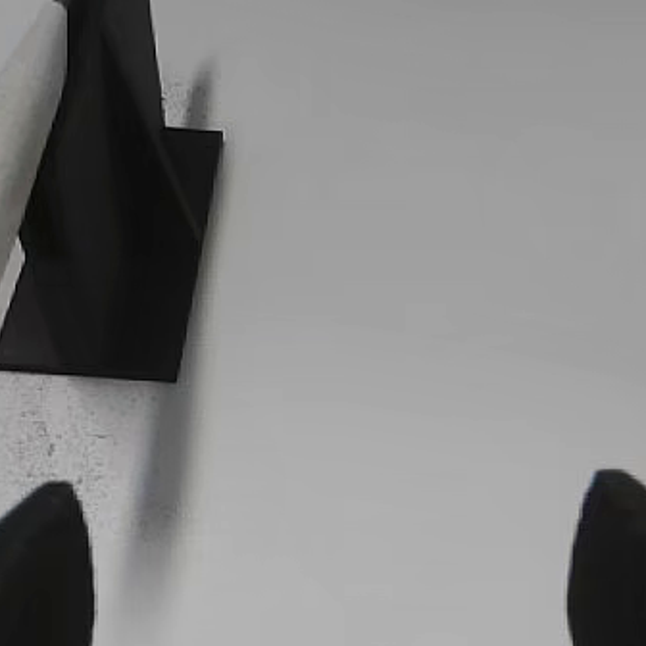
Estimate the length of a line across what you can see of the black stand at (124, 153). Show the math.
True size ≈ 16.9 cm
Edge pixels: (85, 373), (149, 15)
Apparent size = √((149 - 85)² + (373 - 15)²) = 364 px
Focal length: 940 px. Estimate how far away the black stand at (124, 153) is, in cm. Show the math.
Distance from the camera = focal length × true size / apparent size = 940 × 16.9 / 364 = 43.6 cm
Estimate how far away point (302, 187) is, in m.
0.480
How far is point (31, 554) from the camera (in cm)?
9.9
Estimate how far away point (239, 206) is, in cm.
46.9
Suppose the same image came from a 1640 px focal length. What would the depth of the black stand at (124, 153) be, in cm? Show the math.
Distance from the camera = focal length × true size / apparent size = 1640 × 16.9 / 364 = 76.1 cm
